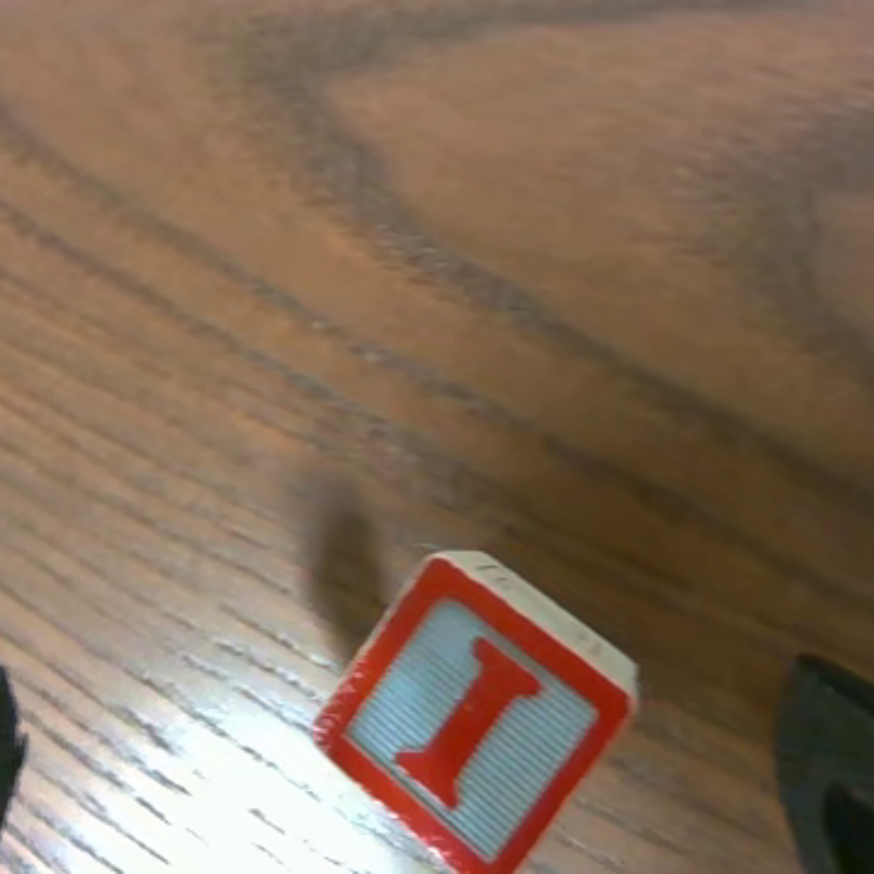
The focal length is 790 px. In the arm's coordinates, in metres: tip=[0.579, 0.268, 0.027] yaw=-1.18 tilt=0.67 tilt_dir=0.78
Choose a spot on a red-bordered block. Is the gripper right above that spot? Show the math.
Red-bordered block: at (479, 707)
Going straight down, the gripper lands at: (382, 722)
Error right in the image ≈ 0.012 m
Error up in the image ≈ 0.003 m
Image right, in the arm's axes = (cos(yaw), sin(yaw)) = (cos(-1.18), sin(-1.18)) = (0.381, -0.925)
Image up, in the arm's axes = (-sin(yaw), cos(yaw)) = (0.925, 0.381)
Move = error right × image right + error up × image up = 0.012 × (0.381, -0.925) + 0.003 × (0.925, 0.381) = (0.007, -0.010) m
Target = tip + move = (0.579, 0.268) + (0.007, -0.010) = (0.586, 0.258) m
Length of the move = √(0.007² + (-0.010)²) = 0.012 m
Lined up (within 0.02 m)? 0.012 < 0.02, so yes
